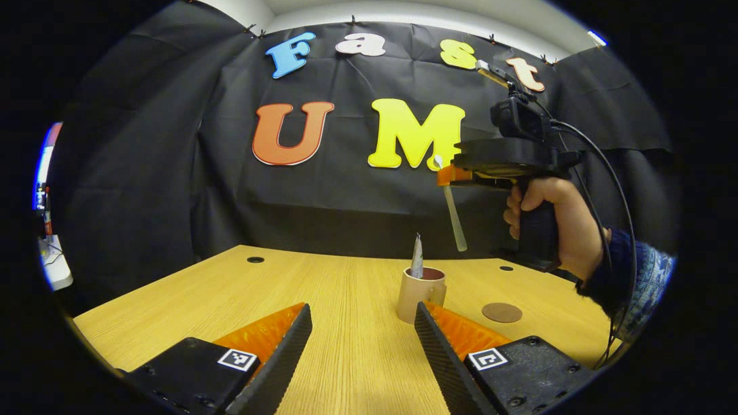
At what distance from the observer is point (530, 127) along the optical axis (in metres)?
0.167

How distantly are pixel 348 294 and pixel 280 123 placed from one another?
666mm

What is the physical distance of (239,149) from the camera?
655 millimetres

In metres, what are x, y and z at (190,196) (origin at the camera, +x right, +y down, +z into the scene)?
(-0.655, -0.058, 0.601)

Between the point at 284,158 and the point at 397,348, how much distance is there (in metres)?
0.673

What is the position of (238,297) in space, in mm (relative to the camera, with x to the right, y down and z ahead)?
(-241, 185, 315)

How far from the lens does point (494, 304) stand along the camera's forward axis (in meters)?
0.360

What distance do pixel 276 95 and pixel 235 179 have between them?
0.401m

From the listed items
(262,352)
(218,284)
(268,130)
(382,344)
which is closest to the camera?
(262,352)

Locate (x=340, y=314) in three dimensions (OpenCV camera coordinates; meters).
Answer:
(-0.047, 0.204, 0.321)

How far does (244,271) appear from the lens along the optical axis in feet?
1.456

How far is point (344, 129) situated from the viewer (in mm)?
687

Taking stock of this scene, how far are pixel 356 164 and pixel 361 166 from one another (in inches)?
0.75

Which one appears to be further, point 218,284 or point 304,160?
point 304,160

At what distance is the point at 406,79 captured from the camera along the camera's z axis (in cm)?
70.5

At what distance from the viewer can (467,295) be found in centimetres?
41.8

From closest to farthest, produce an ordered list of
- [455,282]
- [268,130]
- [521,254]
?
[521,254] < [455,282] < [268,130]

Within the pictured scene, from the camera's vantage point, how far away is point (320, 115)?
0.687 meters

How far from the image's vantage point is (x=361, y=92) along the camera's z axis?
69.7cm

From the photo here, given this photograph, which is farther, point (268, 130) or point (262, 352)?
point (268, 130)

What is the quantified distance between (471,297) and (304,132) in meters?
0.736

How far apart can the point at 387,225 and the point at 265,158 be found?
48.5 centimetres

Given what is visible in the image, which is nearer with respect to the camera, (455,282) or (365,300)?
(365,300)
